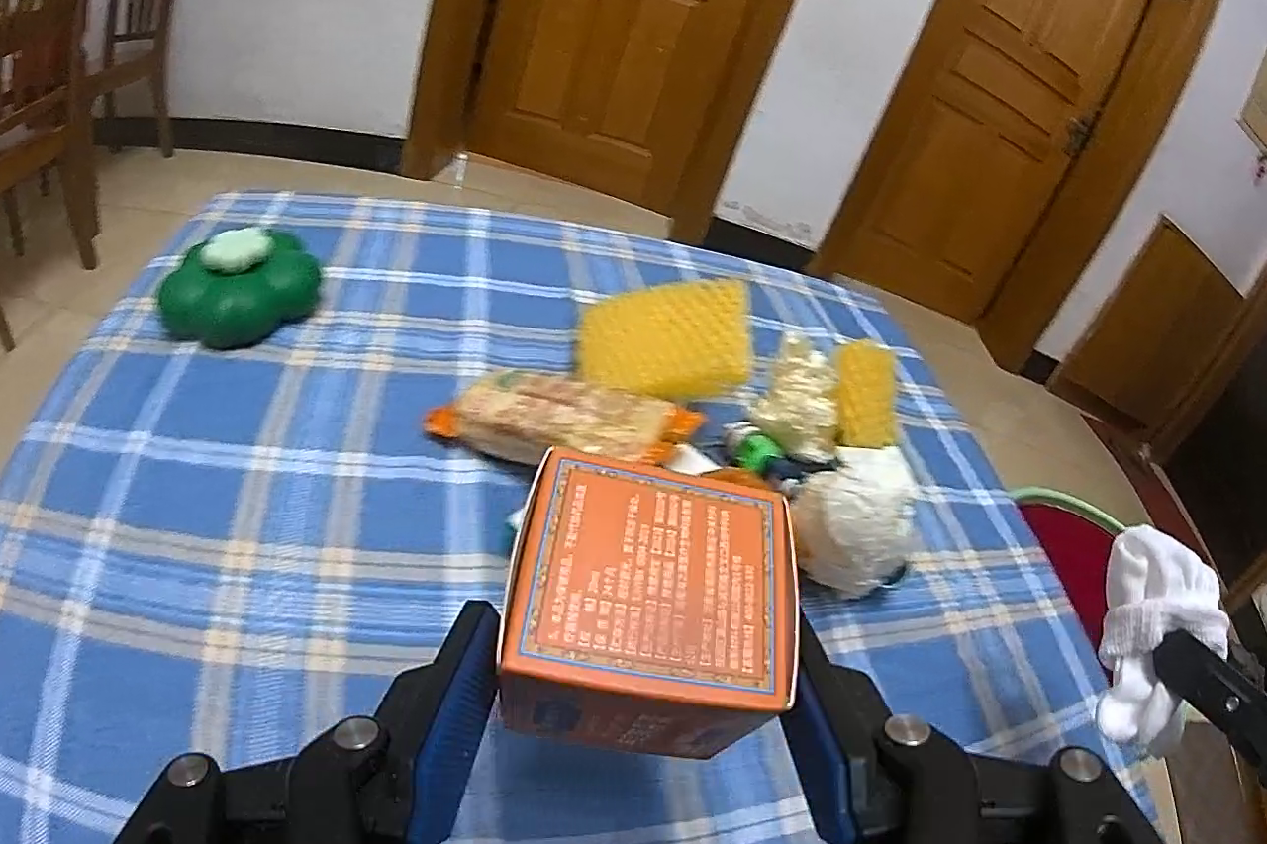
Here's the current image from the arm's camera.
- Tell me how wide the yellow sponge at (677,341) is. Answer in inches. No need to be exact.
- roughly 3 inches
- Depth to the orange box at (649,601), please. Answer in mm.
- roughly 93 millimeters
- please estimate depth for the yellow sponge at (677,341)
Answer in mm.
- roughly 265 millimeters
